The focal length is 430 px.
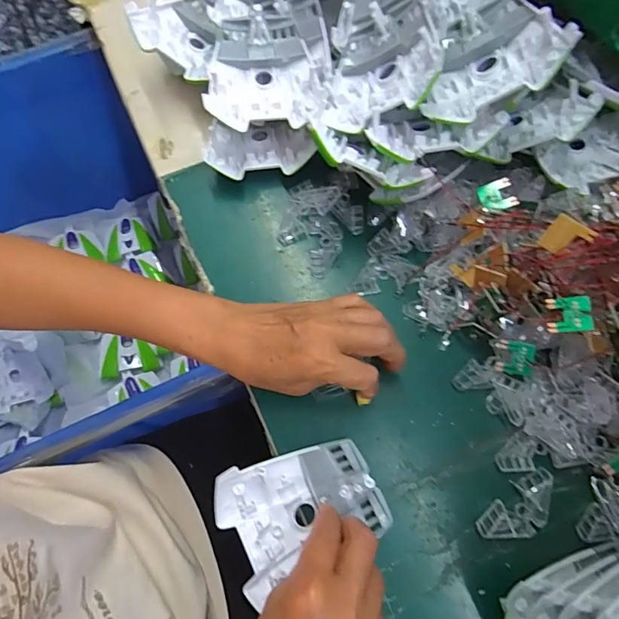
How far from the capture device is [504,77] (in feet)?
1.03

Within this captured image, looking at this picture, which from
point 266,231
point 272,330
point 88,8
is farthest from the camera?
point 88,8

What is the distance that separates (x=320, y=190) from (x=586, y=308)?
0.23 metres

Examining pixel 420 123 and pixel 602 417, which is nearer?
pixel 602 417

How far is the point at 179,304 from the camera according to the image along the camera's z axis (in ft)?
1.03

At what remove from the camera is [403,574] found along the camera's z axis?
308 mm

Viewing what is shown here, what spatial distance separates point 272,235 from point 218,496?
0.728 ft

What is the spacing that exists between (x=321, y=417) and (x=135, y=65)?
1.345 ft

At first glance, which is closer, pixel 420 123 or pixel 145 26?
pixel 420 123

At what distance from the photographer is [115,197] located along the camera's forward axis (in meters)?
0.80

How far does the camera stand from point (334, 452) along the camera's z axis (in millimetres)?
327

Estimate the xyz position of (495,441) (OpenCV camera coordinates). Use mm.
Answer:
(145, 104, 336)

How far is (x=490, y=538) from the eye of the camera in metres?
0.31

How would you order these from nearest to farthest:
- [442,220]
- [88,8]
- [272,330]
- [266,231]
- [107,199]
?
[272,330]
[442,220]
[266,231]
[88,8]
[107,199]

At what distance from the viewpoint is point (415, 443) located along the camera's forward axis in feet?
1.11

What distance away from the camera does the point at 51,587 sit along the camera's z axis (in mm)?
265

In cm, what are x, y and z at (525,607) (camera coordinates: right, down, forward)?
(14.3, 19.7, 28.4)

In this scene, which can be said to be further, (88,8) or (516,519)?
(88,8)

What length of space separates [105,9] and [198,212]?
280 mm

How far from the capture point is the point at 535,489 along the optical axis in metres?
0.32

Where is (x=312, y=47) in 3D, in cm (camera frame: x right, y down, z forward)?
(0.2, -23.9, 39.1)

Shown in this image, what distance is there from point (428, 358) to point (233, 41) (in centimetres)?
33.2

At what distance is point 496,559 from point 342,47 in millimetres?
432
